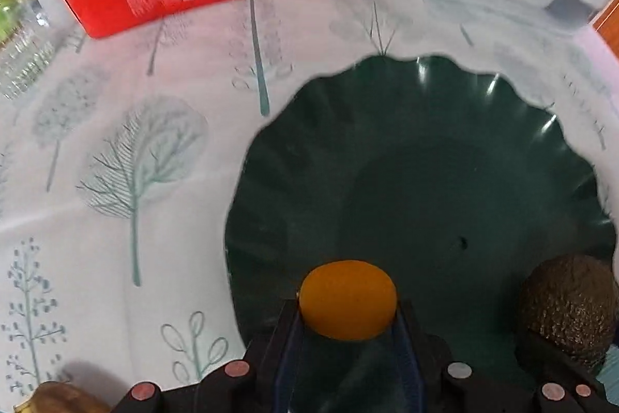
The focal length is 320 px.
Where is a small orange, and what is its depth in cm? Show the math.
Pixel: (349, 298)
Opposite edges: (299, 300), (396, 300)
Size in pixels = 396 - 299 = 97 px
Real size: about 3.5 cm
Distance from the camera = focal length * real size / size in pixels = 320 * 3.5 / 97 = 11.5 cm
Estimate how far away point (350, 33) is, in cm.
21.7
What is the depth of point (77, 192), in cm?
15.4
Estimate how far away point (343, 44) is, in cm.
21.2
